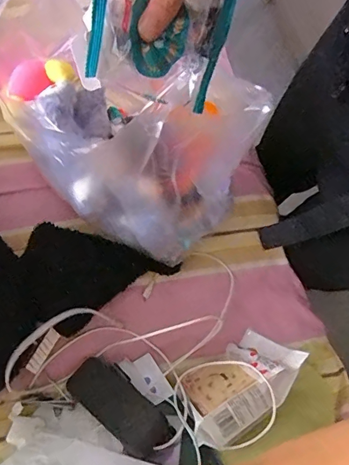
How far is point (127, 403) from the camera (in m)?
0.58
